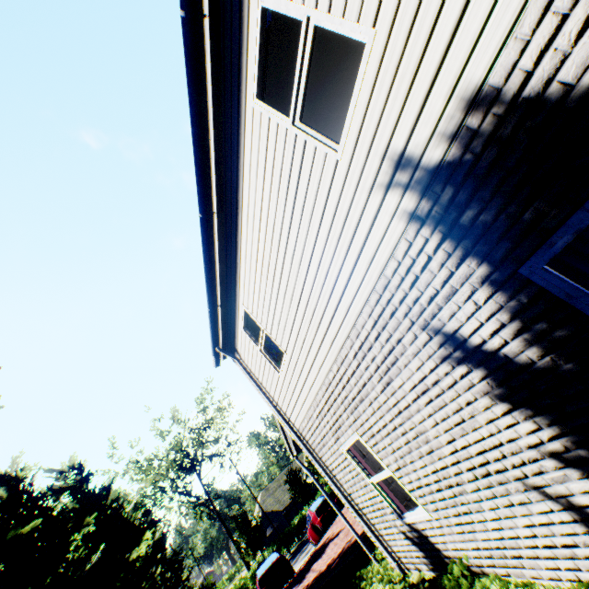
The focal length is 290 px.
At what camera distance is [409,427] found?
4.04m

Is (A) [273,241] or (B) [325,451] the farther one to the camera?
(B) [325,451]

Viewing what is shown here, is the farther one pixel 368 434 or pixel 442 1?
pixel 368 434

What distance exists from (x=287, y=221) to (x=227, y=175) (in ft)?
5.04

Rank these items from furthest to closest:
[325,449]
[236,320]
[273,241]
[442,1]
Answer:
[236,320] → [325,449] → [273,241] → [442,1]

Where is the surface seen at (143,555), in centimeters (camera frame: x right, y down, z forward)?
(-647, 1116, 1259)

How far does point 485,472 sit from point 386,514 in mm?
3194

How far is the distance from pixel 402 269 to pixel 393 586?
22.6 feet

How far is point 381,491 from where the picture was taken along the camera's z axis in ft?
18.1

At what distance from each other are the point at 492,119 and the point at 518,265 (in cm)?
107

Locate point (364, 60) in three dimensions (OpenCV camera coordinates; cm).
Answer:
(59, -196, 246)

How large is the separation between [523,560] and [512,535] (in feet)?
1.18

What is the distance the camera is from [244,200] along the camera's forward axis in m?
4.80

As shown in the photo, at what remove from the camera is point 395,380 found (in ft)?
12.7

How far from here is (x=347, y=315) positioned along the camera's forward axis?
405 centimetres

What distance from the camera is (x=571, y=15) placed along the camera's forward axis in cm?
158

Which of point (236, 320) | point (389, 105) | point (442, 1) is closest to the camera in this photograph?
point (442, 1)

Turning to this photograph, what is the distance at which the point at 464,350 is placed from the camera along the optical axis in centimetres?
291

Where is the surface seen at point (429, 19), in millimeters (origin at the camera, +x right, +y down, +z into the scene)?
(935, -1906, 2043)

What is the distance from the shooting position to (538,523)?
122 inches

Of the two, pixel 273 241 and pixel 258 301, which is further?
pixel 258 301

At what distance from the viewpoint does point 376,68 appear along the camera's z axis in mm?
2434

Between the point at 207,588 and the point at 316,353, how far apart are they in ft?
80.8
